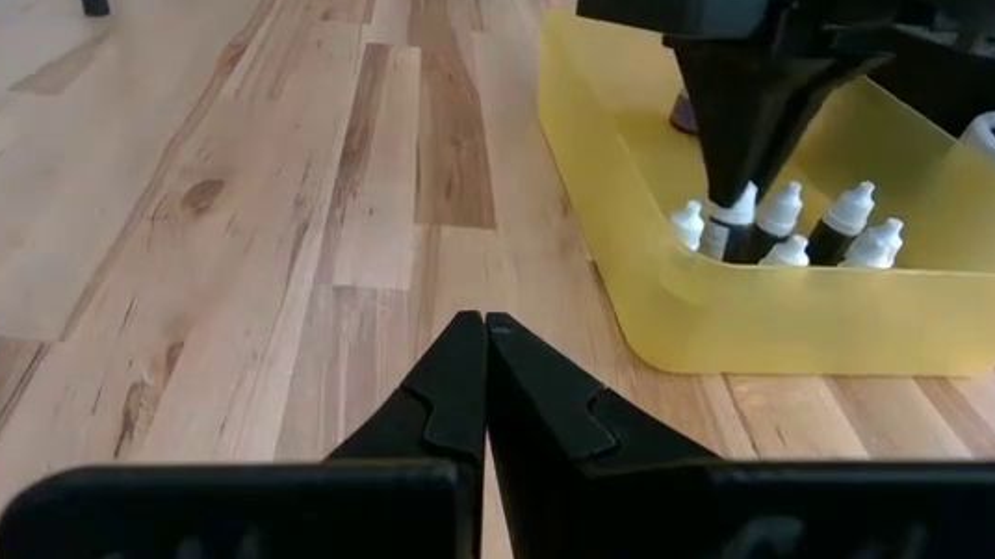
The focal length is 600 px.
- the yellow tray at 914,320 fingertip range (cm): 22.2
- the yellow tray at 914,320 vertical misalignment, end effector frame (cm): down: 5.8
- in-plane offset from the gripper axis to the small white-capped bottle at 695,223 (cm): right: 10.9, down: 3.2
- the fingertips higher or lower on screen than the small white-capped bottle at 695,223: lower
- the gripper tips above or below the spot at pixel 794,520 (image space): above
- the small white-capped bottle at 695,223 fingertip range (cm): 18.7
